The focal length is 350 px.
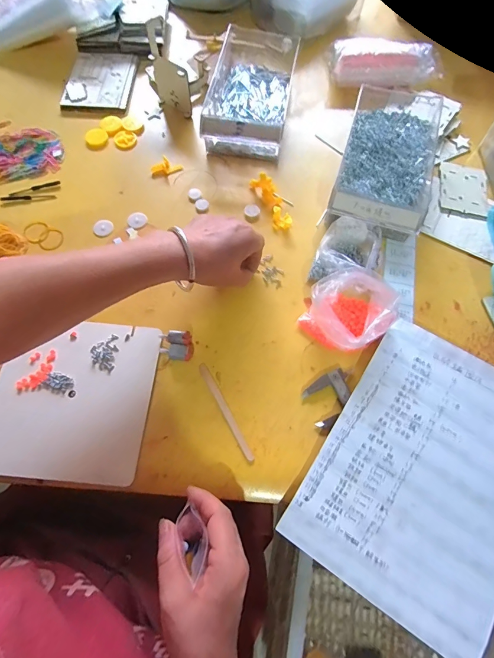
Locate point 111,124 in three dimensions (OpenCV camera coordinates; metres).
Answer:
(-0.227, -0.344, 0.581)

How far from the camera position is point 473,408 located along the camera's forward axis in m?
0.380

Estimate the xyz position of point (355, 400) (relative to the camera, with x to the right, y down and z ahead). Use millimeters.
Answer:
(120, 79, 383)

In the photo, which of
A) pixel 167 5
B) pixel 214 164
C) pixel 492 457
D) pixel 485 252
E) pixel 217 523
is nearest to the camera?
pixel 217 523

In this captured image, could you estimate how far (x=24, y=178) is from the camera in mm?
522

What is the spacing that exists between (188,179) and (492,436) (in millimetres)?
523

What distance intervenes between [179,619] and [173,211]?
1.550ft

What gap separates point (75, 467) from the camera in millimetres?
366

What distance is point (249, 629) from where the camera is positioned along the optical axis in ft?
1.520

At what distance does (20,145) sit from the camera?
0.543 meters

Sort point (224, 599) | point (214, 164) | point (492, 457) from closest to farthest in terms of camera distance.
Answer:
point (224, 599) → point (492, 457) → point (214, 164)

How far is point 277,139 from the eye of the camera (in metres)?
0.497

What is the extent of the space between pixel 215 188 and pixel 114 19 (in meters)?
0.404

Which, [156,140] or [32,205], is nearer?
[32,205]

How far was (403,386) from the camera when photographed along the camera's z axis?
38.9 cm

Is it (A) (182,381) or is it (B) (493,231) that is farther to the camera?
(B) (493,231)

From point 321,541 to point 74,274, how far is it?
337 millimetres

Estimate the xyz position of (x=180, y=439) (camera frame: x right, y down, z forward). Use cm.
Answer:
(-7.3, 12.1, 38.0)

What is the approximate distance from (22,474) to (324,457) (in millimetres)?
318

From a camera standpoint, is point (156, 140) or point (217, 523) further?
point (156, 140)

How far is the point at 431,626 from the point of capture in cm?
32.0

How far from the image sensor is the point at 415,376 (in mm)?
393

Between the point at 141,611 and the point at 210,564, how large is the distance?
0.126m
